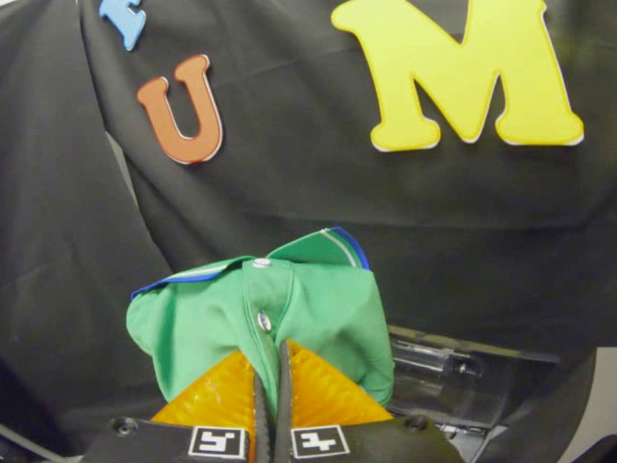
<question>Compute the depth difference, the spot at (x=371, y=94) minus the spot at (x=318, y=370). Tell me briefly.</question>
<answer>34.2 cm more distance.</answer>
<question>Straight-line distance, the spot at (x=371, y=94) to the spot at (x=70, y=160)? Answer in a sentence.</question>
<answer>I get 88.2 cm.</answer>
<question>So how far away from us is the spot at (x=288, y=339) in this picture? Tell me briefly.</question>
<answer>Roughly 13.6 cm from the viewpoint.</answer>
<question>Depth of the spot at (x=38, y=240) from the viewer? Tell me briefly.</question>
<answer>Roughly 66.4 cm.</answer>
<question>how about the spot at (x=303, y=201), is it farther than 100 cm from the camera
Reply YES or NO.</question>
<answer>NO</answer>
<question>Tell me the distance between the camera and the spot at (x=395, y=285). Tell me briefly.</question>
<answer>Around 67.8 cm.</answer>
